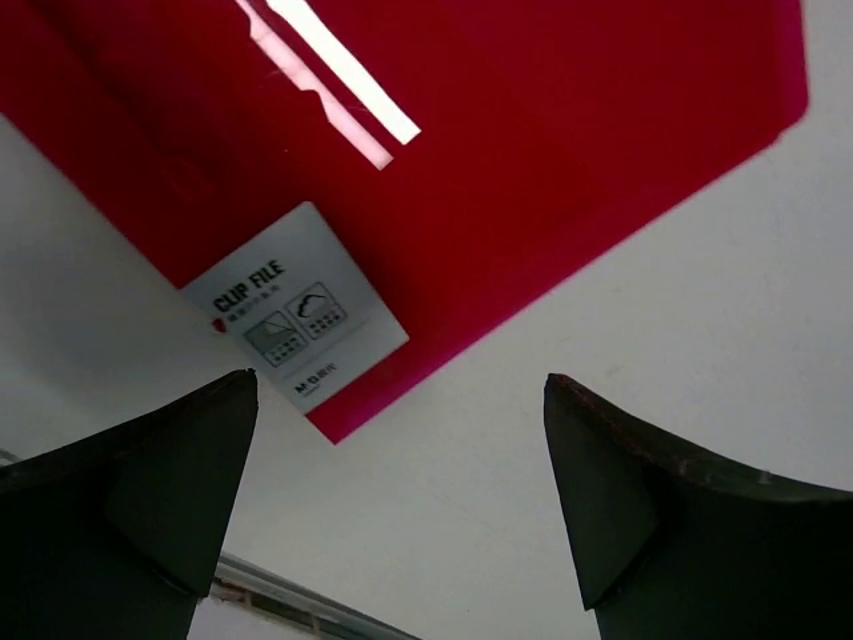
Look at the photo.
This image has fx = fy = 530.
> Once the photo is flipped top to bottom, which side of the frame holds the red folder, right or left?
right
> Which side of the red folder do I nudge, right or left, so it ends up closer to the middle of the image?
right
